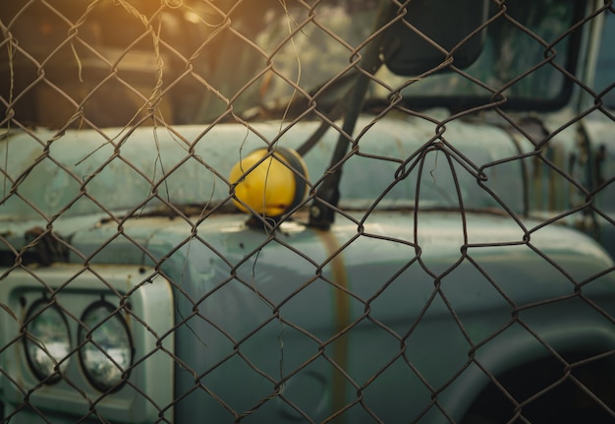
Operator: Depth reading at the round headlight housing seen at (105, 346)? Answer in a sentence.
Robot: Looking through the camera, the round headlight housing seen at (105, 346) is about 4.8 feet away.
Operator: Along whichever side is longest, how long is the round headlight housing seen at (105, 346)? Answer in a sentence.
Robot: Based on the photo, the length of the round headlight housing seen at (105, 346) is estimated at 0.5 feet.
